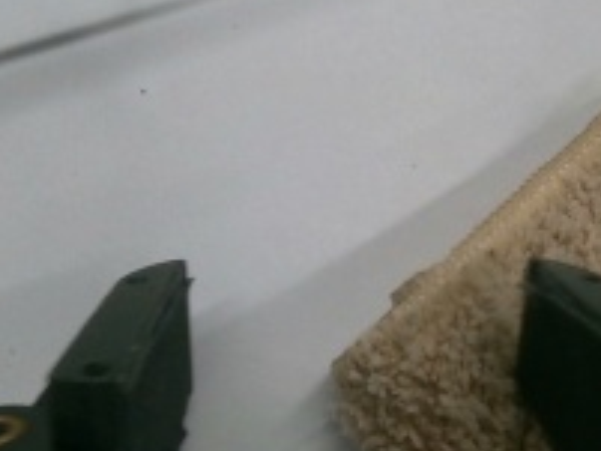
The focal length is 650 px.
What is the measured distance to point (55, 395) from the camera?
0.066m

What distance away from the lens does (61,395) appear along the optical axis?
2.60 inches

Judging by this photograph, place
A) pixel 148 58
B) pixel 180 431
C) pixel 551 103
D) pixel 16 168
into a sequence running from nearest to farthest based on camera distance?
pixel 180 431 → pixel 16 168 → pixel 148 58 → pixel 551 103

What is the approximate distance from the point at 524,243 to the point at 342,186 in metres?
0.042

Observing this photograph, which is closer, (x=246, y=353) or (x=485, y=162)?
(x=246, y=353)

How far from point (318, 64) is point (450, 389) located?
90mm

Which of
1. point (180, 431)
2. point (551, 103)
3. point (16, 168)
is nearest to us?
point (180, 431)

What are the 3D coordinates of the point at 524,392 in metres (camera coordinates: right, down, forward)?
(0.033, 0.025, 0.094)

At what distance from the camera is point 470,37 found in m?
0.175

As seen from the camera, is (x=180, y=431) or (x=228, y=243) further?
(x=228, y=243)

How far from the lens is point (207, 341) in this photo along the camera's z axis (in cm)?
11.6

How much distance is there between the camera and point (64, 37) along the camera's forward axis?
14.3 centimetres

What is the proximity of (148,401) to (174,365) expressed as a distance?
1.3 cm

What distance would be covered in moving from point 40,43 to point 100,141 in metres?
0.028

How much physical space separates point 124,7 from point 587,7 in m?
0.131

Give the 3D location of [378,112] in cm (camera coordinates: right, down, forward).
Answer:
(1.8, -2.6, 15.4)

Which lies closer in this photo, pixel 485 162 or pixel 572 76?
pixel 485 162

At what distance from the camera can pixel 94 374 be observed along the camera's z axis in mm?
68

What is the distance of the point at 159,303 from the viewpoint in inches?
3.29

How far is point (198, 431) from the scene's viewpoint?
0.354 ft

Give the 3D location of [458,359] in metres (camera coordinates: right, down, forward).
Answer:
(0.024, 0.020, 0.096)

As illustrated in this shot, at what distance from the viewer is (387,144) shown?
0.150 metres

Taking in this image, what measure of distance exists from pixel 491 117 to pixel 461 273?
70 millimetres
